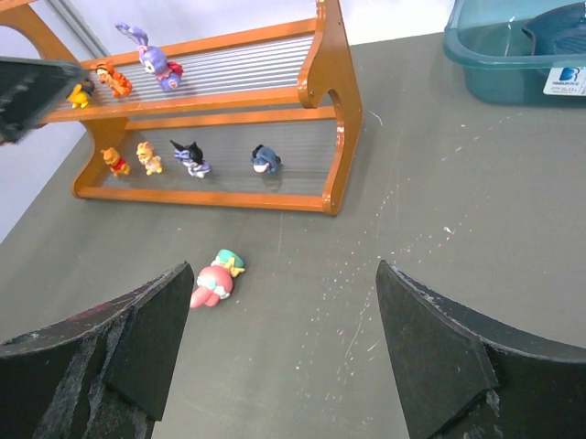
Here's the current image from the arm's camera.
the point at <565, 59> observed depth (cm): 37.4
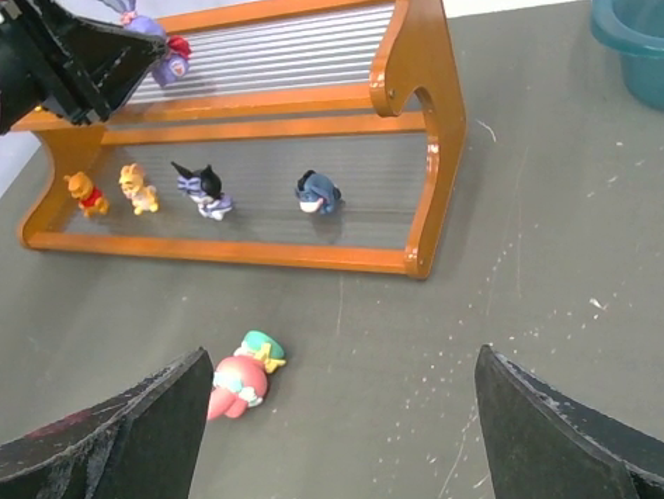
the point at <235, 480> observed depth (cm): 40.4
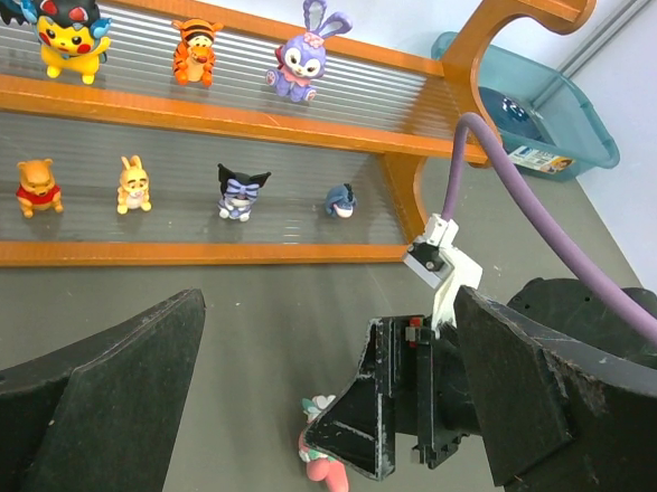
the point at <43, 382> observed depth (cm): 7.1
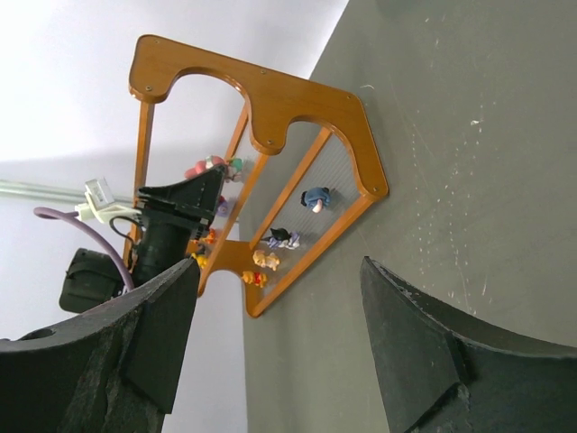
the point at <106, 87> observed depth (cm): 73.3
